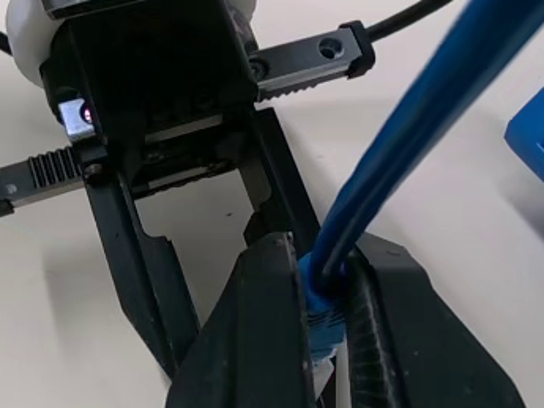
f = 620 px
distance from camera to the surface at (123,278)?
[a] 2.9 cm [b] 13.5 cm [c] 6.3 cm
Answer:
b
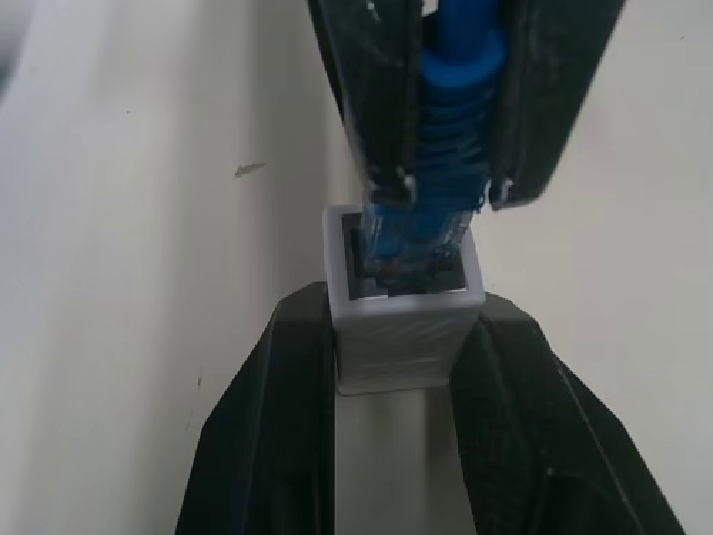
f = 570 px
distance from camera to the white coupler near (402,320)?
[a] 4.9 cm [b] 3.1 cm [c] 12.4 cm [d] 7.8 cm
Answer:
d
